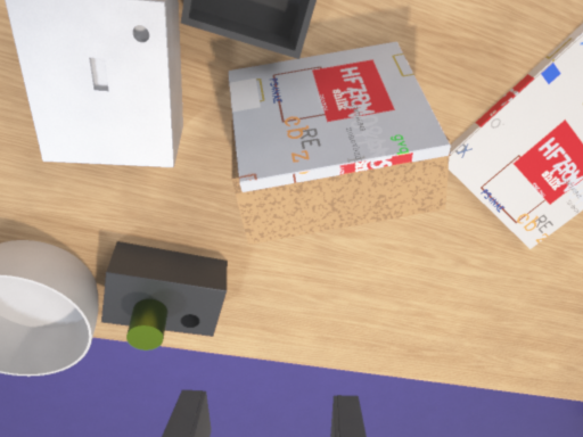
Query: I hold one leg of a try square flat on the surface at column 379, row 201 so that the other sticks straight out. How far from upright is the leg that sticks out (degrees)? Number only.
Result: 0
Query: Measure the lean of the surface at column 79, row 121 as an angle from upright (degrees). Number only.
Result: 90
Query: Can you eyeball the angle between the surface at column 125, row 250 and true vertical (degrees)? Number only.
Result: 0
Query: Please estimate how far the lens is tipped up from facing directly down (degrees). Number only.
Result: 33
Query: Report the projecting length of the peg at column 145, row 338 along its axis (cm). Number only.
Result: 3.0
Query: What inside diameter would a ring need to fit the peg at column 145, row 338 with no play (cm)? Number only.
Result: 2.7
